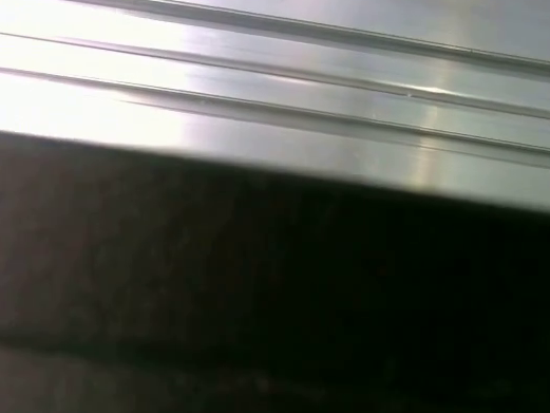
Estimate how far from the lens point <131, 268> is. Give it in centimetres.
16.4 cm.
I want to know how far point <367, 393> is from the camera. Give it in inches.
6.4 in.
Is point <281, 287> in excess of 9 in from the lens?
No.
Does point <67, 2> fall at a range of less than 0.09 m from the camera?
No.
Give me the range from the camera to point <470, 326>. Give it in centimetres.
16.7 cm.
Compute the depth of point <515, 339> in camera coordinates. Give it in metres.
0.168 m.
